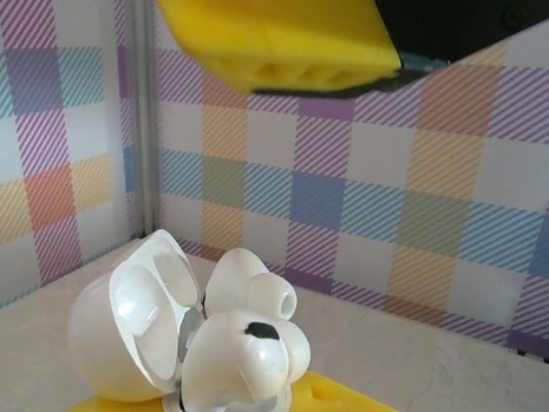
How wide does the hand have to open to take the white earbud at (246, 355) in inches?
Approximately 0.5 inches.
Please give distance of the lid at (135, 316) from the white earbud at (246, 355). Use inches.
Approximately 0.7 inches.
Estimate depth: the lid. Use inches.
Approximately 2.9 inches.
